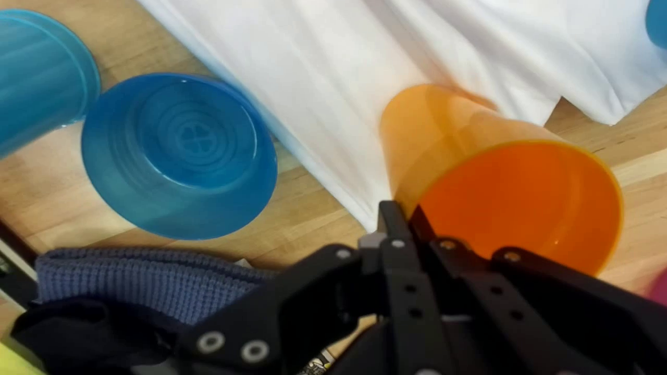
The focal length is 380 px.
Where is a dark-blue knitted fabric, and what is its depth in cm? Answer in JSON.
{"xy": [181, 283], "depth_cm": 30.5}
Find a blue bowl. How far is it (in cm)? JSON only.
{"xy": [179, 151], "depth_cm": 28.2}
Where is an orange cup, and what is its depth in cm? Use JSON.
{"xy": [506, 188], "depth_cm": 21.3}
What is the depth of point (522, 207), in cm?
20.8
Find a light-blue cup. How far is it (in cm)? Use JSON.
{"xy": [49, 76], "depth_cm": 21.2}
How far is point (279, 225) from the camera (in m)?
0.326
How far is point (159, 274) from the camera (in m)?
0.302
